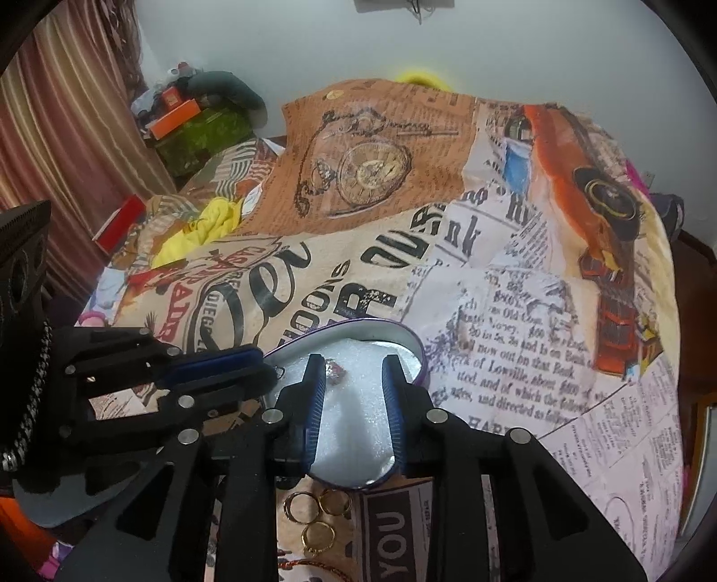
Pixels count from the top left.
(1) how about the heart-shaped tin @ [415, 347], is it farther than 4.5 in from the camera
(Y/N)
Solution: Y
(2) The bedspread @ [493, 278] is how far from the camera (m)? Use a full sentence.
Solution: The distance between the lens and the bedspread @ [493, 278] is 0.185 m.
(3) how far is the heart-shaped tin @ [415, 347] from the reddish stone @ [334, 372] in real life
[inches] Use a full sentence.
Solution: The segment joining the reddish stone @ [334, 372] and the heart-shaped tin @ [415, 347] has a length of 2.0 in.
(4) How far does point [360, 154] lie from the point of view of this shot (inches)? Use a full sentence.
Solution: Seen from the camera, point [360, 154] lies at a depth of 16.8 in.
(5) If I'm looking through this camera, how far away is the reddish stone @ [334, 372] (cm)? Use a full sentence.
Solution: Relative to the camera, the reddish stone @ [334, 372] sits at a depth of 16.1 cm.
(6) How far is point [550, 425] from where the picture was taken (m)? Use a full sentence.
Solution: The camera sees point [550, 425] at a depth of 0.124 m.
